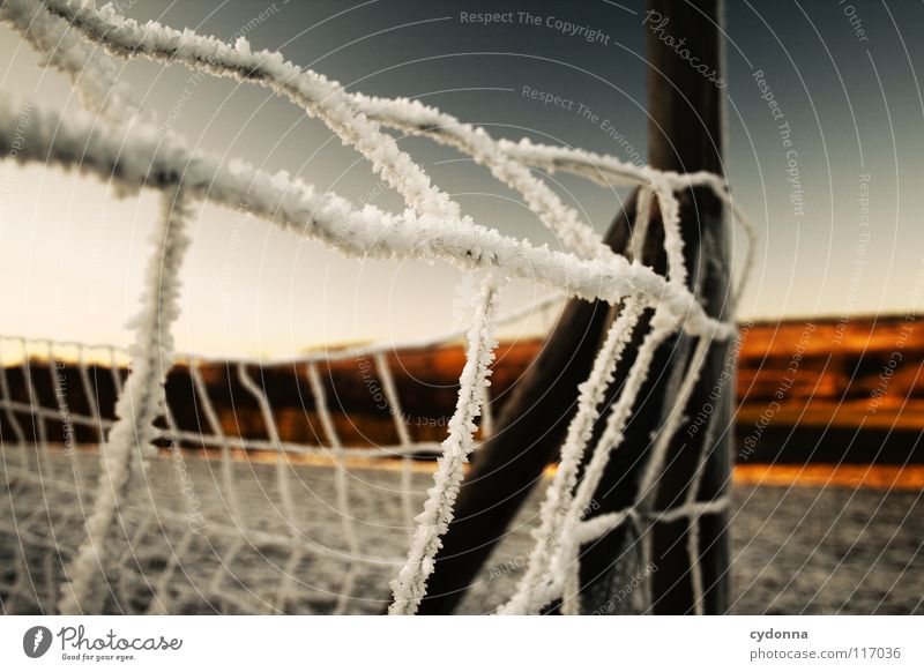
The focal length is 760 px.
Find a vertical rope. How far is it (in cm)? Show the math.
Position in the image: (132, 407)
Edge pixels: (80, 611), (180, 192)
Size in the image = √((180 − 80)² + (611 − 192)²) = 431 px
True size ≈ 11.0 cm
Distance from the camera = focal length × true size / size in the image = 760 × 11.0 / 431 = 19.4 cm
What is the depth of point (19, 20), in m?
0.170
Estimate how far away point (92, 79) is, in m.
0.177
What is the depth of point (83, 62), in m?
0.176
